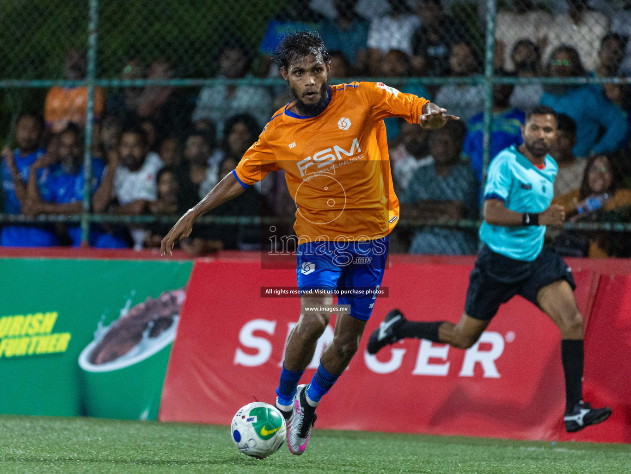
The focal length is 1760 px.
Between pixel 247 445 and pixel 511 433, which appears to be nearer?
pixel 247 445

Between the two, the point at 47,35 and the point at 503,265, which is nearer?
the point at 503,265

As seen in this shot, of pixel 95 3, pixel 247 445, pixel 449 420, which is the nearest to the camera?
pixel 247 445

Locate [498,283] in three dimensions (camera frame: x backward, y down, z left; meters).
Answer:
(-12.67, 0.33, -1.31)

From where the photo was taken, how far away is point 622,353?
13.0 metres

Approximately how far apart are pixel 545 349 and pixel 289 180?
11.5 ft

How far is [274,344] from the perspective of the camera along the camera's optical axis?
14.0 m

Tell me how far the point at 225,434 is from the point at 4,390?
2.56 meters

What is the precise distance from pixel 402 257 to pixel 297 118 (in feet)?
15.4

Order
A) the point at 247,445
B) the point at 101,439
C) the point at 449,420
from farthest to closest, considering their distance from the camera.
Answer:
1. the point at 449,420
2. the point at 101,439
3. the point at 247,445

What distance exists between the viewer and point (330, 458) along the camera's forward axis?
34.3ft

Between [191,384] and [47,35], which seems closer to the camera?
[191,384]

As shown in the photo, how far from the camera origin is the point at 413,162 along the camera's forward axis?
15769 millimetres

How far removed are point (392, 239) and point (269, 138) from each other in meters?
5.19

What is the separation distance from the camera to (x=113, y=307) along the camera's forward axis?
47.5ft

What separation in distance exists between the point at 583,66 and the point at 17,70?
20.8ft

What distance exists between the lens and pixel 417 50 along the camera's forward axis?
53.3ft

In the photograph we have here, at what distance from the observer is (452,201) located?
14838 millimetres

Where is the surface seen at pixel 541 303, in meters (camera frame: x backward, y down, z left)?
(-12.46, 0.47, -1.60)

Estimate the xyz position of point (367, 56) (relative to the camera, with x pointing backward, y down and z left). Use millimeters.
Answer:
(-16888, -1725, -496)

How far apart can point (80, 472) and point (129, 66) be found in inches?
395

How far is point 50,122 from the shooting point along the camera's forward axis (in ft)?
57.9

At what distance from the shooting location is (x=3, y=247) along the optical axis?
52.8 feet
